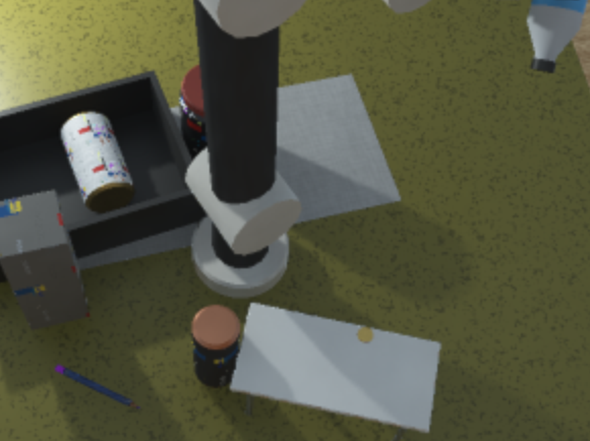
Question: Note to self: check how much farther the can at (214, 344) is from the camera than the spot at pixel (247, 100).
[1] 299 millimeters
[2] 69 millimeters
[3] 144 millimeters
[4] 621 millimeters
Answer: [3]

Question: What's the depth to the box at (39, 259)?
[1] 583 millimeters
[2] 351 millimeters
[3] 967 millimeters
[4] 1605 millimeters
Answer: [3]

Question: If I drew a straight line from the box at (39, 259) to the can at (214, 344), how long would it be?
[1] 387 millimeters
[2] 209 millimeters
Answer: [2]

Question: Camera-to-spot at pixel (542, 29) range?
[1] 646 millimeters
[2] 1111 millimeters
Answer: [2]

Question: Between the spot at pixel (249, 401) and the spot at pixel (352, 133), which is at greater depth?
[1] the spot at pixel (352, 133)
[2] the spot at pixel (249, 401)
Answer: [1]

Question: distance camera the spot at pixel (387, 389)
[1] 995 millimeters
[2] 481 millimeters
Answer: [1]

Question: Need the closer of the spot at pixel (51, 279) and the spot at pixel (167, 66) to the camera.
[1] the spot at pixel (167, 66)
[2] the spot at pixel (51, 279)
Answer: [2]

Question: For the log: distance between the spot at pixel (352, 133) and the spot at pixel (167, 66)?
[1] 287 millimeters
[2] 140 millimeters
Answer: [1]

